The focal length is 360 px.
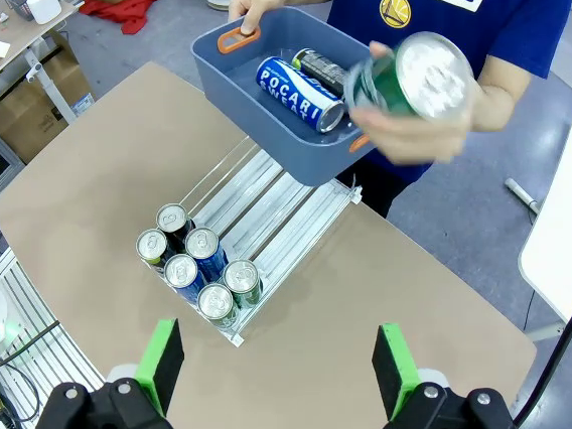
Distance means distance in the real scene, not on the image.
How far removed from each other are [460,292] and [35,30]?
188.1 cm

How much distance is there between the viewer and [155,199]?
0.721 meters

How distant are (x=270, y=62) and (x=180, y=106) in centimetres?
41.4

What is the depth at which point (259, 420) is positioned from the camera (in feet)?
1.807

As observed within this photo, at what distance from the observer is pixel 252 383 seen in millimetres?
578

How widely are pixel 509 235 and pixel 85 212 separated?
193.0 centimetres

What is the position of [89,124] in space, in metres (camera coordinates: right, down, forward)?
(-0.493, -0.233, 0.806)

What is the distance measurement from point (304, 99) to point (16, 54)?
1.506 metres

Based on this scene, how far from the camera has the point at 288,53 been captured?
0.579 meters

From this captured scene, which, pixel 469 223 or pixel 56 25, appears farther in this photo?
pixel 56 25

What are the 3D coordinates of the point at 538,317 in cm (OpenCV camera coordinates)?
(131.6, 51.5, 151.3)

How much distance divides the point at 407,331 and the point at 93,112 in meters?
0.888

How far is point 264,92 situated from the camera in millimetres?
523

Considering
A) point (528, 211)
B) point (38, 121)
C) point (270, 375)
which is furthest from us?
point (528, 211)

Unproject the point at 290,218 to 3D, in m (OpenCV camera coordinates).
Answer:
(0.009, 0.007, 0.707)

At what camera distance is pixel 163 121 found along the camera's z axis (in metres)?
0.809

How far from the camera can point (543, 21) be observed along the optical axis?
0.399m

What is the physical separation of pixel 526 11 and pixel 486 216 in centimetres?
155.3

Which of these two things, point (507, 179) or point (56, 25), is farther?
point (56, 25)

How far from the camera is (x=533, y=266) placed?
68.6 centimetres

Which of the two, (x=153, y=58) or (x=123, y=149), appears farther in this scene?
(x=153, y=58)

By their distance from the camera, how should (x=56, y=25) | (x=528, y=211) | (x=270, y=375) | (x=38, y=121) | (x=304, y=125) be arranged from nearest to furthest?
1. (x=304, y=125)
2. (x=270, y=375)
3. (x=38, y=121)
4. (x=528, y=211)
5. (x=56, y=25)

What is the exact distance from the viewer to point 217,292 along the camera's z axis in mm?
504
